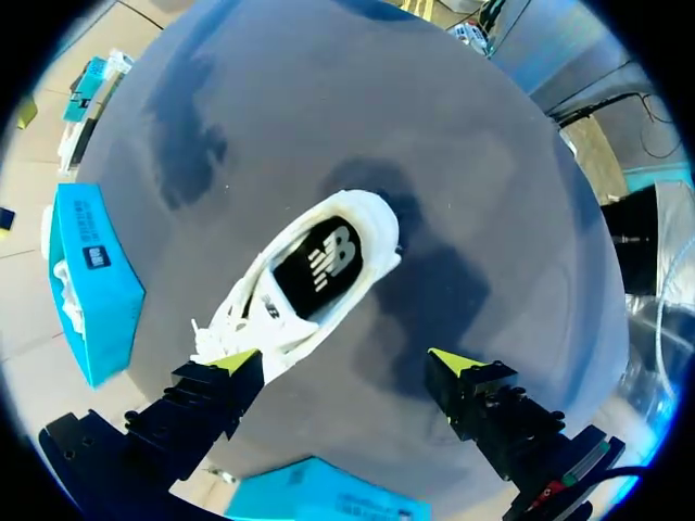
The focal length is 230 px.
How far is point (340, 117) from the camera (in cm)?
22.1
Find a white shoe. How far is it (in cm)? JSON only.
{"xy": [315, 271], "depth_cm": 20.4}
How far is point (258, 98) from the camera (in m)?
0.225
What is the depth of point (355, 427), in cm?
27.3
